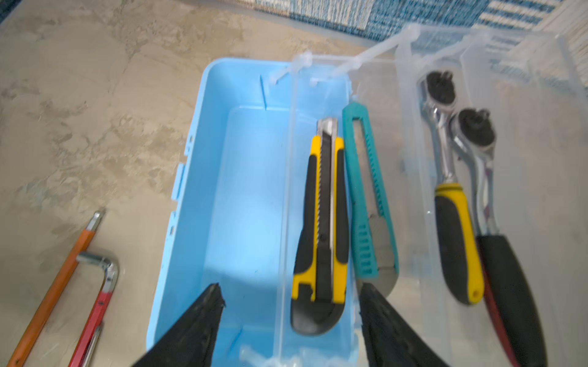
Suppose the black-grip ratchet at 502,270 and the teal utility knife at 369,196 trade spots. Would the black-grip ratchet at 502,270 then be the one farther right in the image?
no
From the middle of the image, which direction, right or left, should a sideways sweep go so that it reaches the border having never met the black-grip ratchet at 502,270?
left
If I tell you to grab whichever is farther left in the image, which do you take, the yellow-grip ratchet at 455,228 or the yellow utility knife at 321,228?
the yellow utility knife
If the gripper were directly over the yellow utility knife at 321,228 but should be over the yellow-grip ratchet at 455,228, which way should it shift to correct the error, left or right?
right
